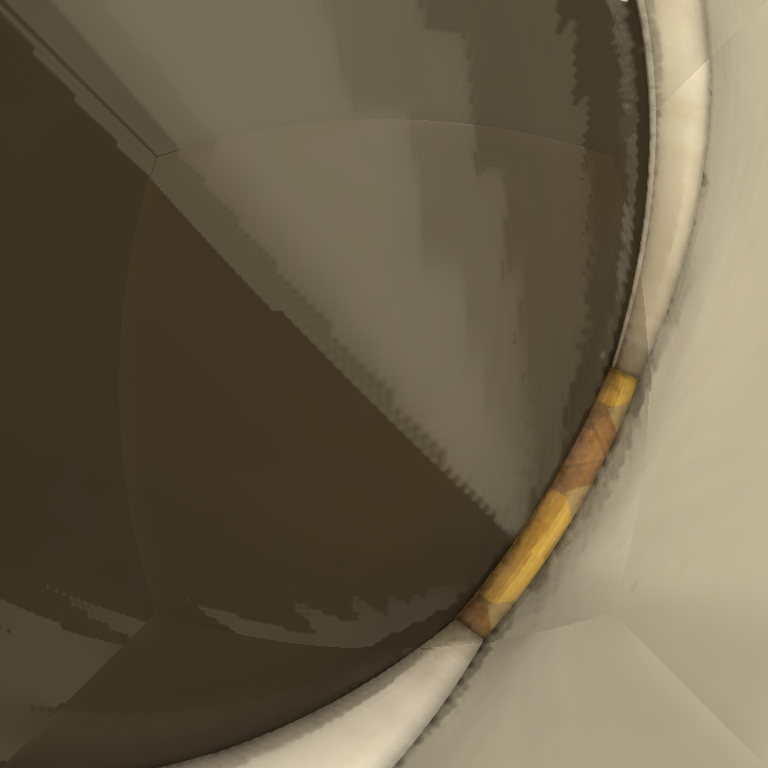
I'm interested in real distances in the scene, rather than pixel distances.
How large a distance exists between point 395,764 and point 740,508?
45.1 centimetres

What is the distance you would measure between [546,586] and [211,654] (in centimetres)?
56.5

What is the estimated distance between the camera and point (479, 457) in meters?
0.188

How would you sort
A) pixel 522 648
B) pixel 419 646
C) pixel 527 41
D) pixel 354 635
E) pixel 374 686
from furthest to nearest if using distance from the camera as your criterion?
pixel 419 646
pixel 374 686
pixel 522 648
pixel 354 635
pixel 527 41

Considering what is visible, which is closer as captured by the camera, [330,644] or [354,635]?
[330,644]

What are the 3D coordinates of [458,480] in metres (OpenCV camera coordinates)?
(0.041, 0.053, 0.177)

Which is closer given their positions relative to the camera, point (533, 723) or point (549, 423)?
point (533, 723)

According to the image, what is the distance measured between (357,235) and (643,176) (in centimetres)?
66.1

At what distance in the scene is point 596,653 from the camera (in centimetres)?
10.5

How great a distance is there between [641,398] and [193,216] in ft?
2.756

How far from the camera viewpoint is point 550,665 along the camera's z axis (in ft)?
0.492

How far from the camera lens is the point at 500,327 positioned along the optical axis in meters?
0.134

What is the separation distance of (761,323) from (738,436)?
6.0 cm

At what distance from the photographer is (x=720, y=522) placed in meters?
0.072

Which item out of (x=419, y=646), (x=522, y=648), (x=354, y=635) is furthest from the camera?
(x=419, y=646)

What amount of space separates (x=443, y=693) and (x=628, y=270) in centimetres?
87.9

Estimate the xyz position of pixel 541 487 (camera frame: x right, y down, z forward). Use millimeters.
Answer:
(346, 227, 662)

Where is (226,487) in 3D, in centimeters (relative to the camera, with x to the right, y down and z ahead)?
(-3.5, 2.3, 6.6)

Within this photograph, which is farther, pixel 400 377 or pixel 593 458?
pixel 593 458

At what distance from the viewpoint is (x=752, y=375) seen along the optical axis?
0.088m

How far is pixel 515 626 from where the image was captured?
0.445m

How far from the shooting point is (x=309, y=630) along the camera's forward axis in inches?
5.14

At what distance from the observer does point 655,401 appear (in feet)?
1.260
